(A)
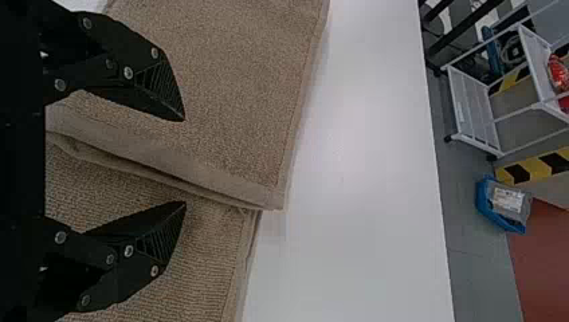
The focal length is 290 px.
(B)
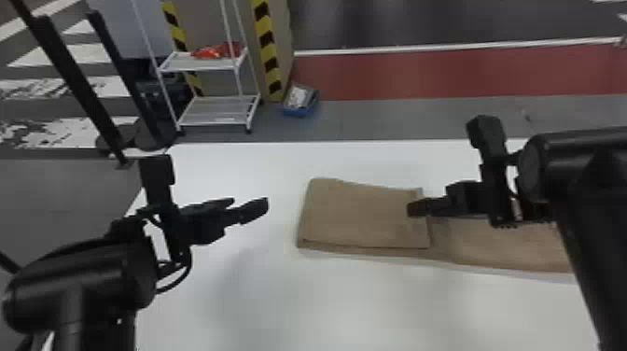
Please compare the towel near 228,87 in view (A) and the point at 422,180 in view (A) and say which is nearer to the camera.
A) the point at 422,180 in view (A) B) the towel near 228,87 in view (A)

B

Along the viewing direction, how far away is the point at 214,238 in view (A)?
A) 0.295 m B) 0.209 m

B

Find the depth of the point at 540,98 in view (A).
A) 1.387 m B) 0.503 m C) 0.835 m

A

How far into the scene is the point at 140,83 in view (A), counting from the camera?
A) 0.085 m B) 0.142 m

B

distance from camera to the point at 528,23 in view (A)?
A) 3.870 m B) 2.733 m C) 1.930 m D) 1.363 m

C

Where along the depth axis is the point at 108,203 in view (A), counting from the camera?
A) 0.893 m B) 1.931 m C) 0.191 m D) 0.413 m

C

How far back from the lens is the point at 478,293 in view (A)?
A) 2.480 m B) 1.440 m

B

